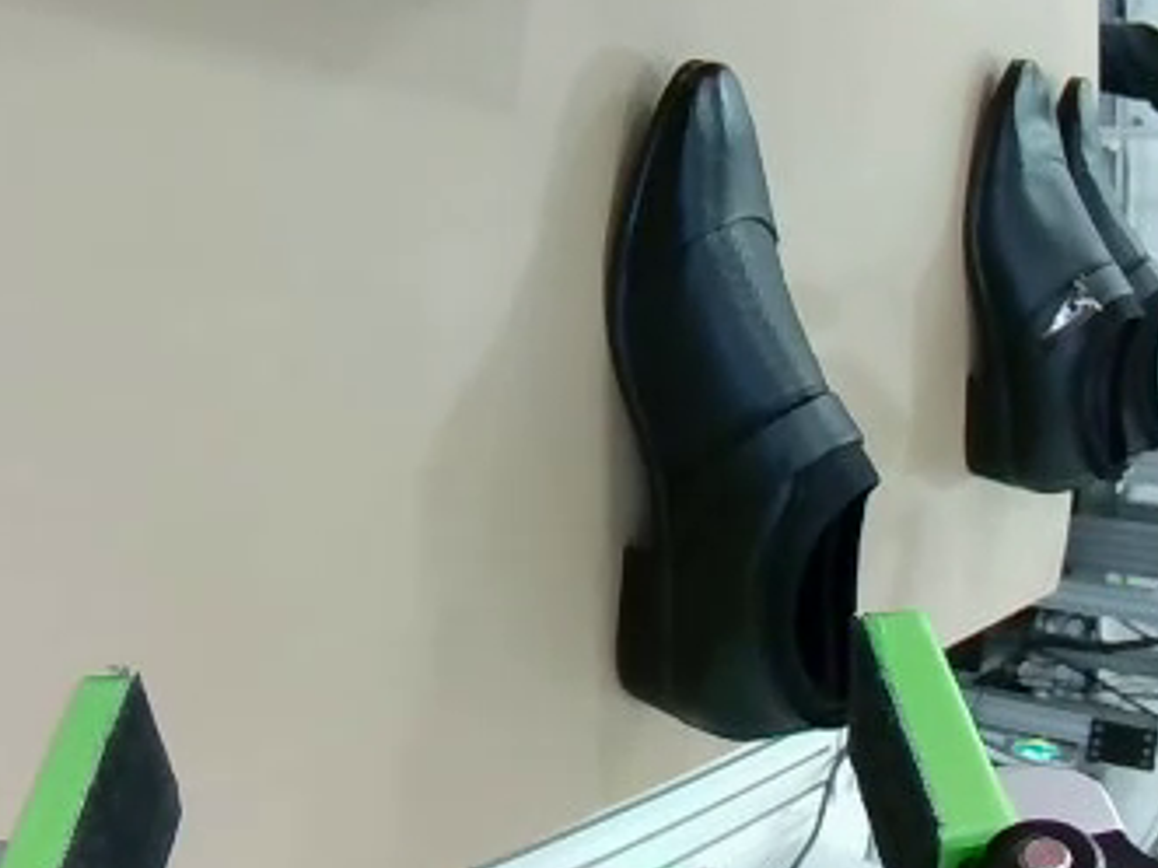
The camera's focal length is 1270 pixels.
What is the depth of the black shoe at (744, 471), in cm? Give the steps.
Actual size ≈ 26.3 cm
Edge pixels: (732, 73), (753, 735)
Apparent size = √((753 - 732)² + (735 - 73)²) = 662 px
Depth = focal length · actual size / apparent size = 1270 · 26.3 / 662 = 50.5 cm
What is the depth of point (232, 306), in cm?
37.3
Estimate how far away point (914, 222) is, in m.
0.698
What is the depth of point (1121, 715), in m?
2.552
